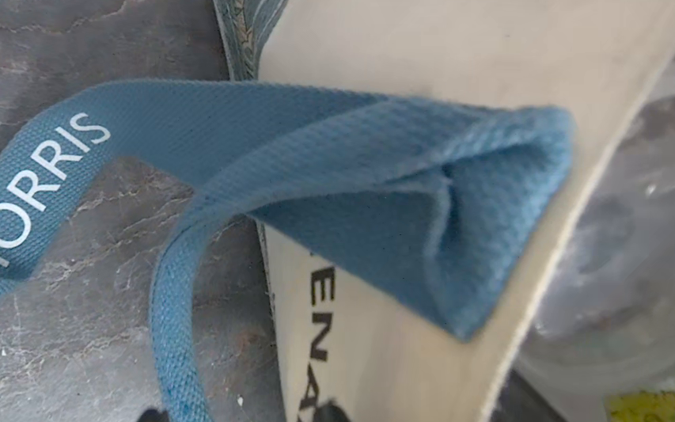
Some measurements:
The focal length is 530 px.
Input: I'm trying to tell which is farther from the camera, pixel (336,381) or pixel (119,47).
a. pixel (119,47)
b. pixel (336,381)
Output: a
Input: camera to pixel (70,332) distance pls
a. 77 centimetres
b. 42 centimetres
c. 22 centimetres
d. 142 centimetres
Output: c
Input: What's the z-distance of pixel (265,29) from the camera?
a. 48 centimetres
b. 5 centimetres
c. 10 centimetres
d. 22 centimetres
Output: d
Input: Find the distance between pixel (119,47) and pixel (420,196).
a. 90 centimetres
b. 197 centimetres
c. 41 centimetres
d. 19 centimetres
Output: d
Input: Along the viewing direction, how far away is pixel (420,196)?
a. 6 centimetres
b. 3 centimetres
c. 10 centimetres
d. 2 centimetres
Output: c
